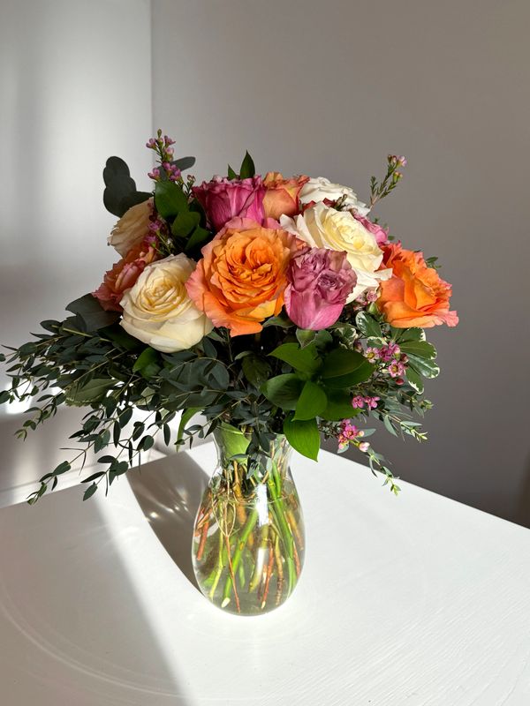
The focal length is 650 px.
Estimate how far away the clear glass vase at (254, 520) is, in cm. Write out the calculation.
Opposite edges: (280, 437), (244, 616)
True size ≈ 21.7 cm
Size in the image = √((280 - 244)² + (616 - 437)²) = 183 px
Distance from the camera = focal length · true size / size in the image = 650 · 21.7 / 183 = 77.1 cm
